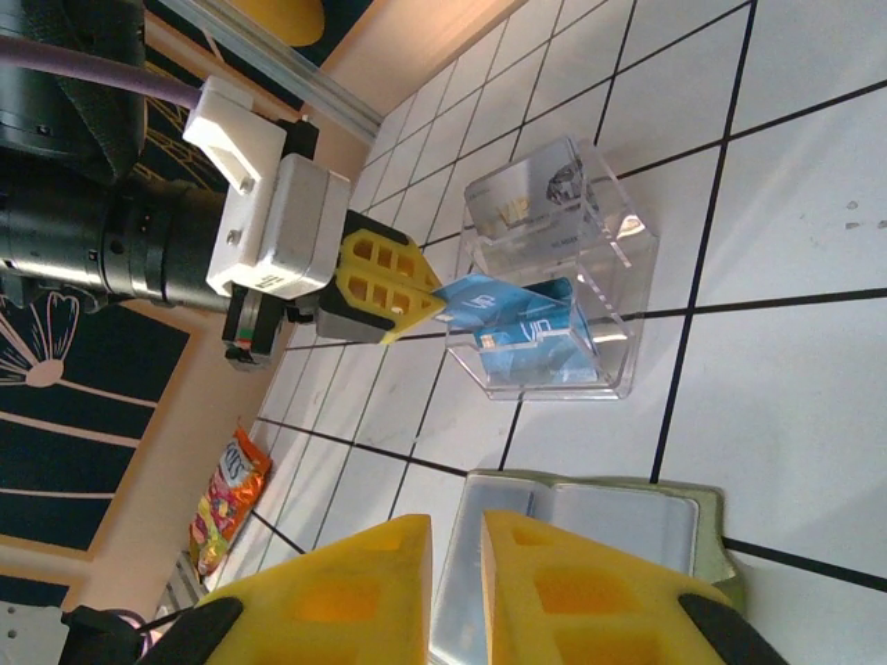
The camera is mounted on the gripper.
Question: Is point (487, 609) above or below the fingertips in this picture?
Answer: below

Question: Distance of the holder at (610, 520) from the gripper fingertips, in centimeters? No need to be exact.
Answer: 16 cm

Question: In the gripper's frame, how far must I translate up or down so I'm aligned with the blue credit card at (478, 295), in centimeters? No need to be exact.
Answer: 3 cm down

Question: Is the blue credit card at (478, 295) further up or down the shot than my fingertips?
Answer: up

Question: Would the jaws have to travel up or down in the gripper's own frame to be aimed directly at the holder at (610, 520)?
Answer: down

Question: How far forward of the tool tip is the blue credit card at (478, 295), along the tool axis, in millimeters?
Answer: 194 mm

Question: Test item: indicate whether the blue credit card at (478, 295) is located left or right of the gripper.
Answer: right

